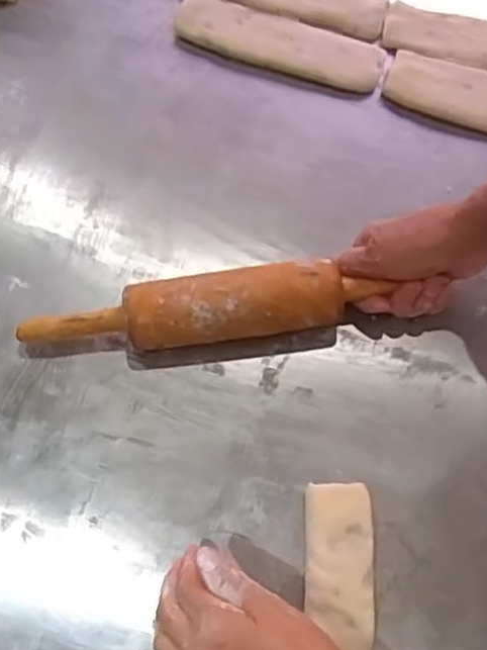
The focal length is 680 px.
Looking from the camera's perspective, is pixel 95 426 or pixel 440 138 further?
pixel 440 138

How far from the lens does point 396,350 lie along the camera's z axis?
56.4cm

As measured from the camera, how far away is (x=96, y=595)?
49.9 cm

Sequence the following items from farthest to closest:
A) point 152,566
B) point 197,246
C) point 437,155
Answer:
point 197,246 > point 437,155 > point 152,566

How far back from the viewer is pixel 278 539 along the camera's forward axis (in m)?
0.515

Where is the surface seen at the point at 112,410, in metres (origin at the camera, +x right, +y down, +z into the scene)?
(-0.107, 0.071, 0.543)

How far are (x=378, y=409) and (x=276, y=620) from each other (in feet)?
0.677

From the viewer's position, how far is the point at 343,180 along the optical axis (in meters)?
0.623

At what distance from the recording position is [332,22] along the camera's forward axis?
25.68 inches

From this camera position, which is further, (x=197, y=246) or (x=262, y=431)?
(x=197, y=246)

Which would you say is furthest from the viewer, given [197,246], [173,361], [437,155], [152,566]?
[197,246]

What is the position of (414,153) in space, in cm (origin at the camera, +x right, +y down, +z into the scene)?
(15.2, -15.2, 62.2)

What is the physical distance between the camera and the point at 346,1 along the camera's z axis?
0.654 m

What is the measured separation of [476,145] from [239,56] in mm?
230

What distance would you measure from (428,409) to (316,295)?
13.2 centimetres

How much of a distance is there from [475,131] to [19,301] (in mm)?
430

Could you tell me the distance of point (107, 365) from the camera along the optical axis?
0.555 metres

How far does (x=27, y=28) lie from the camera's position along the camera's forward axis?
0.654 metres

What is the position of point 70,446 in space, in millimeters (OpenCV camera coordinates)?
(-140, 99, 534)

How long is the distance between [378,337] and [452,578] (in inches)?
7.74

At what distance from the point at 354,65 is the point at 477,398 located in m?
0.323

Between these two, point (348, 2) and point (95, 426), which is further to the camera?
point (348, 2)

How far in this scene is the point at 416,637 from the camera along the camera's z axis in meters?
0.503
